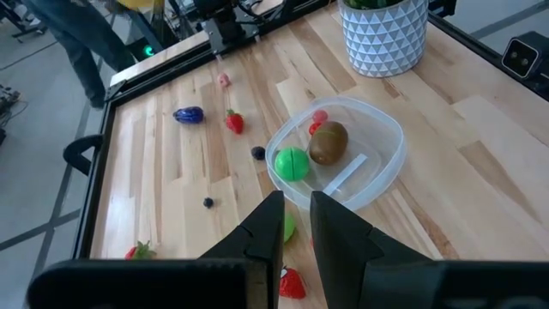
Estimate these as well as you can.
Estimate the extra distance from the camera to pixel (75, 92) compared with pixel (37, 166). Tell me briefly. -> The extra depth of pixel (75, 92) over pixel (37, 166) is 0.609 metres.
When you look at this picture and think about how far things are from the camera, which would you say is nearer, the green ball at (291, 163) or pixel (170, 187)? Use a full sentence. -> When the green ball at (291, 163) and pixel (170, 187) are compared by distance to the camera, the closer is the green ball at (291, 163).
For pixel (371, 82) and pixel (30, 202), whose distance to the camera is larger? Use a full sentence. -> Of pixel (371, 82) and pixel (30, 202), the one farther from the camera is pixel (30, 202).
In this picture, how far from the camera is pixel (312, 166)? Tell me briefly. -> Pixel (312, 166) sits 0.421 metres from the camera.
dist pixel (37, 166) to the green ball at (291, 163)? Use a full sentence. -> Going straight from pixel (37, 166) to the green ball at (291, 163) covers 2.872 metres.
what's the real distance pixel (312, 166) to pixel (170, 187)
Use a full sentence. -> The real-world distance between pixel (312, 166) and pixel (170, 187) is approximately 0.258 metres.
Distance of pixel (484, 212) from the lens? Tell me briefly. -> Looking through the camera, pixel (484, 212) is about 0.311 metres away.
